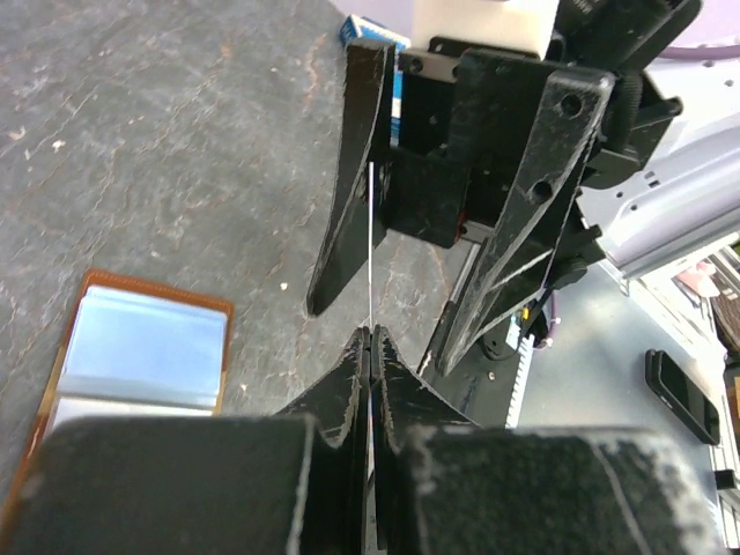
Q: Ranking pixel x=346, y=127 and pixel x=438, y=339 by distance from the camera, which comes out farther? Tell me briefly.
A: I think pixel x=438, y=339.
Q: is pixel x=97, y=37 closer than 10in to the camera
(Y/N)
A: N
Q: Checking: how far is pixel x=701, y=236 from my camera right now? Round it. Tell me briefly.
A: Approximately 29in.
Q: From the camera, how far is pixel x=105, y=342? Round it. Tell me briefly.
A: Close to 11in.
